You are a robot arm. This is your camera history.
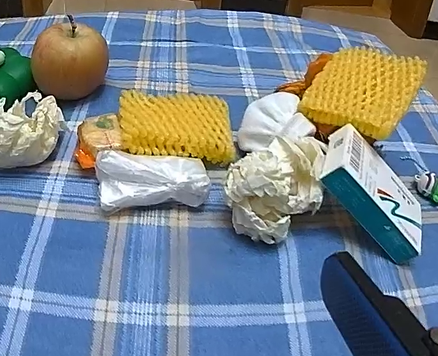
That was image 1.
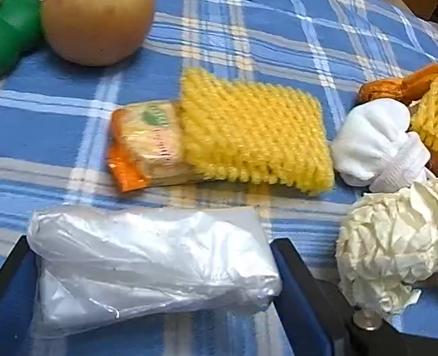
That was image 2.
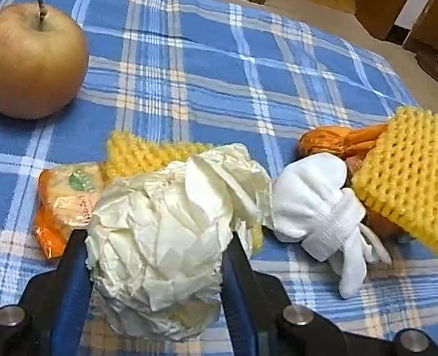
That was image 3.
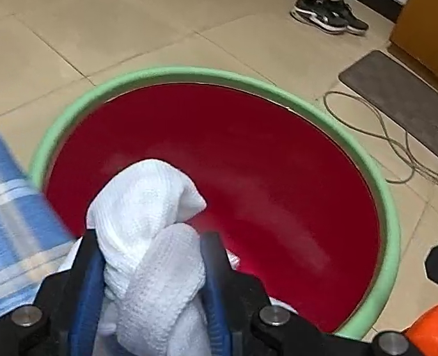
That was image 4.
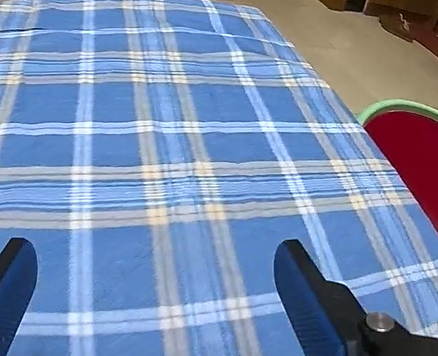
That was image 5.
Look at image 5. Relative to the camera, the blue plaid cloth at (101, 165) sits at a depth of 0.256 m.
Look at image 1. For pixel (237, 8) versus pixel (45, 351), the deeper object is pixel (237, 8).
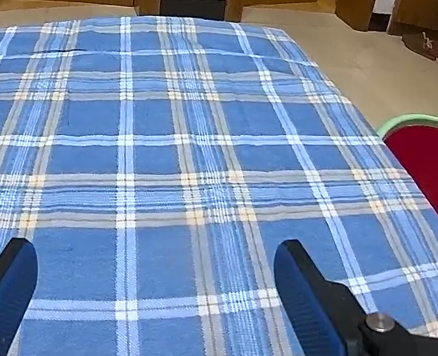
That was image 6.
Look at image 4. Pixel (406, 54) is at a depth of 1.647 m.
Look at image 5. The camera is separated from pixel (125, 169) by 0.259 m.
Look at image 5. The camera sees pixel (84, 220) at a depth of 0.224 m.
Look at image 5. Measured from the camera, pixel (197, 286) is 0.213 m away.
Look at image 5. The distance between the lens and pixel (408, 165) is 0.455 m.
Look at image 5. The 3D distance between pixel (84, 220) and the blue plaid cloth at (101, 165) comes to 0.046 m.
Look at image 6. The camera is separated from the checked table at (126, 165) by 0.292 m.
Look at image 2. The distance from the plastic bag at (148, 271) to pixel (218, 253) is 0.020 m.
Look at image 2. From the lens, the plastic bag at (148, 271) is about 0.104 m away.
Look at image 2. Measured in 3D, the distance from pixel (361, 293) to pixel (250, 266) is 0.072 m.
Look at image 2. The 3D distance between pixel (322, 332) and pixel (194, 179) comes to 0.115 m.
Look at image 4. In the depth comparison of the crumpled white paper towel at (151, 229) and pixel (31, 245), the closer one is the crumpled white paper towel at (151, 229).
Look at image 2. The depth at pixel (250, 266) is 0.108 m.
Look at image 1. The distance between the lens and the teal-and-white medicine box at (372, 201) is 0.222 m.
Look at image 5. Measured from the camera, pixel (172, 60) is 0.366 m away.
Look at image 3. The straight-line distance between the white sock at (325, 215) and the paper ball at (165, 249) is 0.126 m.
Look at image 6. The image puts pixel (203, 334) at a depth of 0.208 m.
